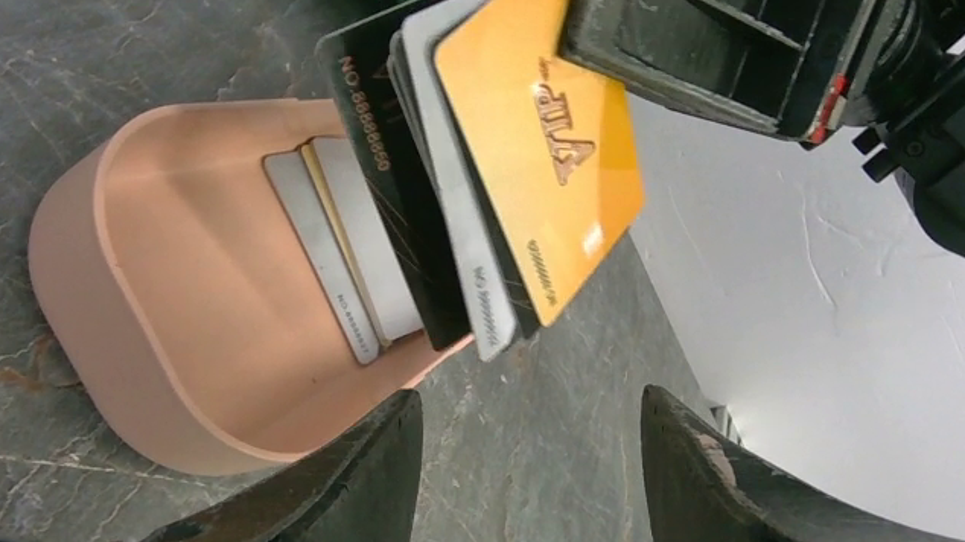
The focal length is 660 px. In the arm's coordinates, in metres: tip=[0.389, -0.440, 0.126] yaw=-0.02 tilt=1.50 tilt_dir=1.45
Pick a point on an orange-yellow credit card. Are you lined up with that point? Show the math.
Orange-yellow credit card: pixel (542, 111)
Going straight down, the gripper lands at: (233, 491)
Offset right in the image ≈ -0.027 m (as if seen from straight overhead; perspective puts the point's pixel right of the landing spot)
Offset up in the image ≈ 0.055 m
Image right, in the arm's axes = (cos(yaw), sin(yaw)) = (cos(-0.02), sin(-0.02)) = (1.000, -0.020)
Image up, in the arm's axes = (-sin(yaw), cos(yaw)) = (0.020, 1.000)
Move = offset right * image right + offset up * image up = -0.027 * (1.000, -0.020) + 0.055 * (0.020, 1.000) = (-0.026, 0.056) m
New position = tip + move = (0.389, -0.440) + (-0.026, 0.056) = (0.363, -0.384) m
Length of the move = sqrt((-0.026)^2 + 0.056^2) = 0.062 m
Lined up (within 0.02 m)? 0.062 >= 0.02, so no
